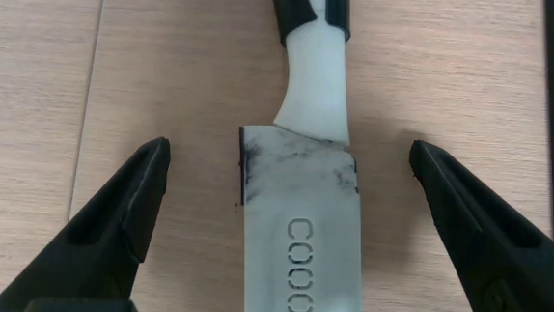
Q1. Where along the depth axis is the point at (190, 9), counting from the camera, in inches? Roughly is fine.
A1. Maybe 6 inches.

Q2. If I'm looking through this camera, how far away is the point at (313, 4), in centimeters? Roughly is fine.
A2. The point at (313, 4) sits about 14 centimeters away.

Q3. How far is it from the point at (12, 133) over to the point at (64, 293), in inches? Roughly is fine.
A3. I get 5 inches.

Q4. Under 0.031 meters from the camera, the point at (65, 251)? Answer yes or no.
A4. No.

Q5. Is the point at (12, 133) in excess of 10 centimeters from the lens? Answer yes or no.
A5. Yes.

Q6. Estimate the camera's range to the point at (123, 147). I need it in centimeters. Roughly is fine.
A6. Its depth is about 15 centimeters.

